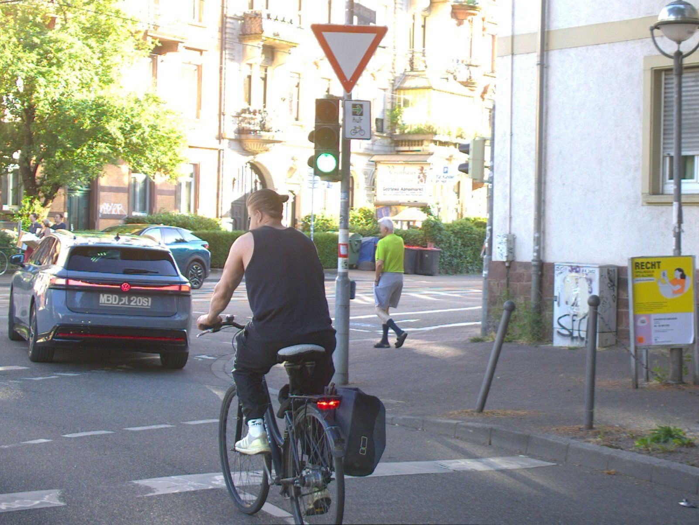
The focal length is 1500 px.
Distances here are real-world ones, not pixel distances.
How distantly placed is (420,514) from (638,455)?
268 centimetres

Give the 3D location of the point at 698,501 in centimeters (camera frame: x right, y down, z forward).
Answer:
(221, 150, 948)

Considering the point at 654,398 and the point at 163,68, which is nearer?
the point at 654,398

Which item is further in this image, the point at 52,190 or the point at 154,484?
the point at 52,190

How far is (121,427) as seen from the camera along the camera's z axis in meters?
11.8

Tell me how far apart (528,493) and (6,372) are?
8307 millimetres

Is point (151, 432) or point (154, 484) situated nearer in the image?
point (154, 484)

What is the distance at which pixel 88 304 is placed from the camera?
1660 cm

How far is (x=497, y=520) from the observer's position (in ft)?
27.3

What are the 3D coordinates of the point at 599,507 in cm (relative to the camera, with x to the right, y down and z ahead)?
(148, 145, 889)

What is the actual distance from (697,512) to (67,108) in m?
36.1

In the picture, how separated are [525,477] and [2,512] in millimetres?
3607

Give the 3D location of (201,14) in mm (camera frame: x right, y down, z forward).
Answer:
(-5541, -9195, 55915)

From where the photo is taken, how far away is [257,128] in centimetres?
5805

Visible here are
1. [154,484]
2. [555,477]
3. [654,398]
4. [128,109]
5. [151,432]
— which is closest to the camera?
[154,484]

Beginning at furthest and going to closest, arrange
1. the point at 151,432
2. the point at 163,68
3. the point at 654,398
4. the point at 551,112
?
the point at 163,68
the point at 551,112
the point at 654,398
the point at 151,432

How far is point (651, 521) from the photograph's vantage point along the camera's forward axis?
8523 mm

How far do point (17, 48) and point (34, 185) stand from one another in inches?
332

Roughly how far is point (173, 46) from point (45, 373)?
128ft

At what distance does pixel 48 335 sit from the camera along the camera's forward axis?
659 inches

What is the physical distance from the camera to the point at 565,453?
1099 centimetres

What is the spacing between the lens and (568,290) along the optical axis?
62.4 ft

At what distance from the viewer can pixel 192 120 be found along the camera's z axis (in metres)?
45.8
